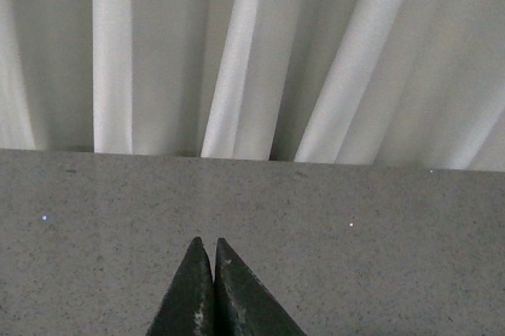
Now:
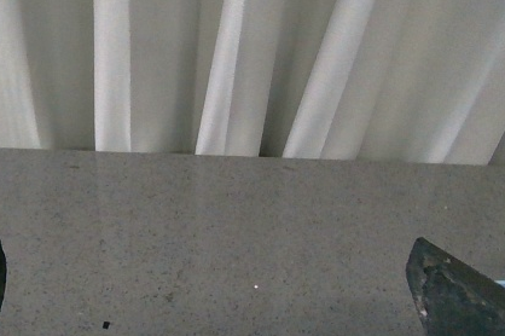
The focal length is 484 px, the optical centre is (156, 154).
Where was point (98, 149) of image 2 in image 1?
[97, 150]
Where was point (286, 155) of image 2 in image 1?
[299, 159]
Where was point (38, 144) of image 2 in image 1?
[32, 144]
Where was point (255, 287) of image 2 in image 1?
hidden
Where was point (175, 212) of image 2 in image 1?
[179, 224]
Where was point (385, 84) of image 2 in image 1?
[409, 85]
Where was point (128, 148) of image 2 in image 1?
[129, 149]
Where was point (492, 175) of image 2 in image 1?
out of view
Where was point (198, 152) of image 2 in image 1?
[204, 155]
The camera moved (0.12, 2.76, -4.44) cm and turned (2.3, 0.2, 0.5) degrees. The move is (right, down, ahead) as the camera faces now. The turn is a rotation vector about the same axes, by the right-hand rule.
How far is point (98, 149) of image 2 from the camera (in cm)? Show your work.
Match in image 1: (97, 150)
Lens distortion: small
Corrected for the turn = (97, 150) rotated by (-2.3, -0.2, -0.5) degrees = (95, 170)
Shift in y = 170 - 149 = 21 px
Pixels from centre = 170 - 154 = 16 px
Depth = (focal length × move down - pixels from centre × move ahead) / shift = (484 × 2.76 - 16 × (-4.44)) / 21 = (1335.84 - (-71.04)) / 21 = 1406.88 / 21 = 67.0 cm
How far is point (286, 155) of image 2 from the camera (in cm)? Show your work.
Match in image 1: (299, 159)
Lens distortion: small
Corrected for the turn = (299, 159) rotated by (-2.3, -0.2, -0.5) degrees = (297, 177)
Shift in y = 177 - 155 = 22 px
Pixels from centre = 177 - 154 = 23 px
Depth = (focal length × move down - pixels from centre × move ahead) / shift = (484 × 2.76 - 23 × (-4.44)) / 22 = (1335.84 - (-102.12)) / 22 = 1437.96 / 22 = 65.4 cm
